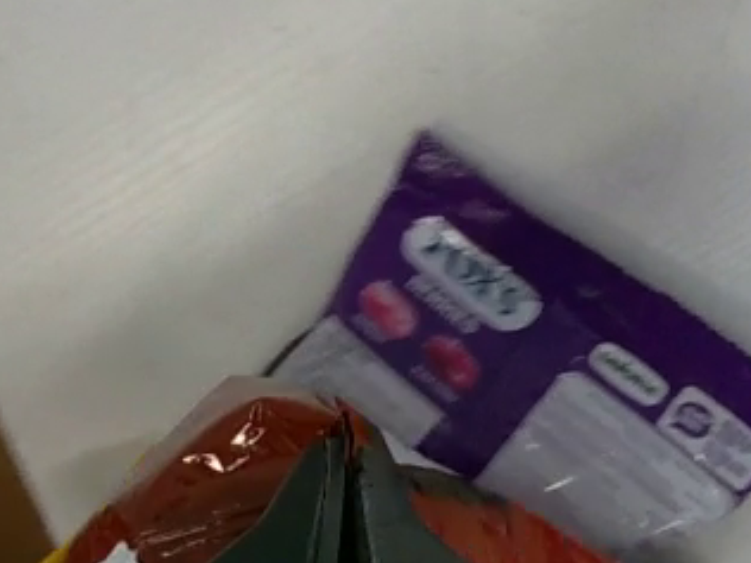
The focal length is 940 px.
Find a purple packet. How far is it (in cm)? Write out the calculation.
Pixel: (481, 333)
Edges: (354, 254), (749, 492)
Span in the image = sqrt((749 - 354)^2 + (492 - 254)^2) = 461 px
Actual span ≈ 13.0 cm
Distance from the camera = focal length * actual span / span in the image = 940 * 13.0 / 461 = 26.5 cm
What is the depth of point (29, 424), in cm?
35.6
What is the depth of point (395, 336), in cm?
27.4
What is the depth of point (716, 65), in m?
0.246
